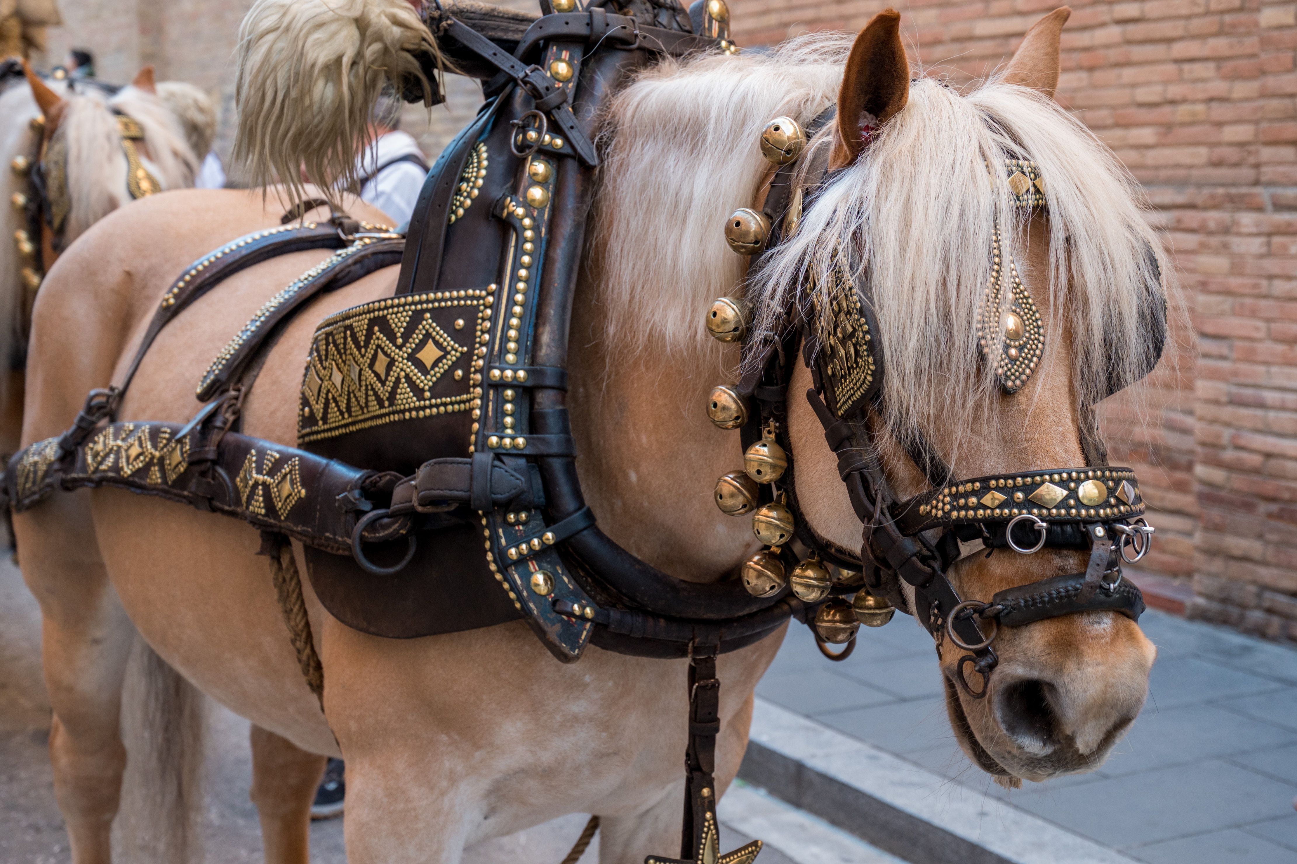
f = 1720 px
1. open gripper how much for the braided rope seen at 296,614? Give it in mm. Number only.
27
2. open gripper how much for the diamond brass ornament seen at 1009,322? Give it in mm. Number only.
60
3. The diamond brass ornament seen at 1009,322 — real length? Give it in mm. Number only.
158
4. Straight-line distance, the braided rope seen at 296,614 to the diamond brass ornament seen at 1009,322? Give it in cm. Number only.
100.7
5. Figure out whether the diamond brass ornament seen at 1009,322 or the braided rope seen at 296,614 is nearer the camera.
diamond brass ornament
